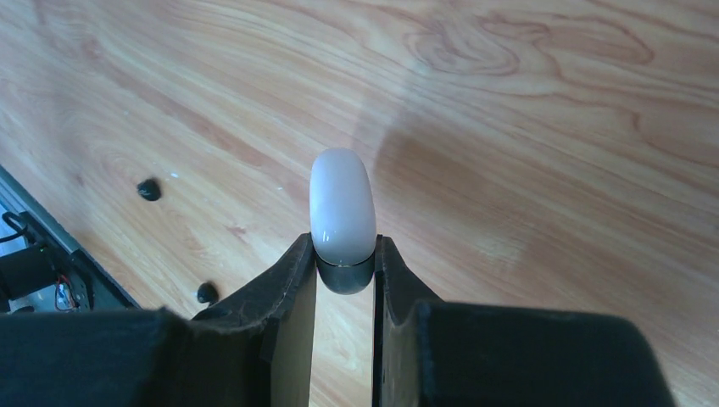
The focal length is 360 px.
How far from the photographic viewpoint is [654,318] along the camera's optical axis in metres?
0.130

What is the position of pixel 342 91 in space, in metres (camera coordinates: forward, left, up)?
(0.172, 0.006, 0.052)

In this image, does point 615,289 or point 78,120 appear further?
point 78,120

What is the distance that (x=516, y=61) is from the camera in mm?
129

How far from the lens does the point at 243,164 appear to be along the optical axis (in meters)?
0.231

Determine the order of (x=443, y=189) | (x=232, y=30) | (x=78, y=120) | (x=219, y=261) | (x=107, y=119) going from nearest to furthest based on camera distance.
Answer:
(x=443, y=189) → (x=232, y=30) → (x=219, y=261) → (x=107, y=119) → (x=78, y=120)

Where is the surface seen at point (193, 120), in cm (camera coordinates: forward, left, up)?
(24.5, 11.0, 5.5)

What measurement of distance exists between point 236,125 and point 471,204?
0.148 metres

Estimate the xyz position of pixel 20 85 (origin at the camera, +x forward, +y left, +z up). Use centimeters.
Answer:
(40.3, 37.4, 13.0)

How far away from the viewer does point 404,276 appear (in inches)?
3.82

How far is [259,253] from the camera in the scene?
25.2 cm

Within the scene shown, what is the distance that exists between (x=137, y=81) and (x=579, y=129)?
0.287 meters

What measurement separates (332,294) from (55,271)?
1.677 feet

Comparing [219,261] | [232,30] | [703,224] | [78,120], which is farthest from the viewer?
[78,120]

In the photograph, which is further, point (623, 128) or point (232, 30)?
point (232, 30)

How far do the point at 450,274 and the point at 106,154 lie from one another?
334 millimetres

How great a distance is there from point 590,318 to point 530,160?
0.116 meters

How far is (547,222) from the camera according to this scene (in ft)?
0.460

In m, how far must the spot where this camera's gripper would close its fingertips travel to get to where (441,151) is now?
0.058

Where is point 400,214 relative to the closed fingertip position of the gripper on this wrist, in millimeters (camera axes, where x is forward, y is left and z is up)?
(27, -28, 12)

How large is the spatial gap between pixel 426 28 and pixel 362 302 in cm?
14.6

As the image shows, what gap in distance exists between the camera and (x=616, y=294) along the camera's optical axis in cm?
13.5

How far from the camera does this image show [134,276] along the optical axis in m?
0.397

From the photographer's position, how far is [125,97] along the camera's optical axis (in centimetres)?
28.5

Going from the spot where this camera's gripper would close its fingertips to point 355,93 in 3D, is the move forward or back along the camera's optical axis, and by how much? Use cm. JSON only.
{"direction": "forward", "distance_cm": 2.0}

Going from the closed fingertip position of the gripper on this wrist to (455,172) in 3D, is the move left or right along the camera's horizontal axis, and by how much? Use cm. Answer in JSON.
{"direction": "right", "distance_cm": 4.8}
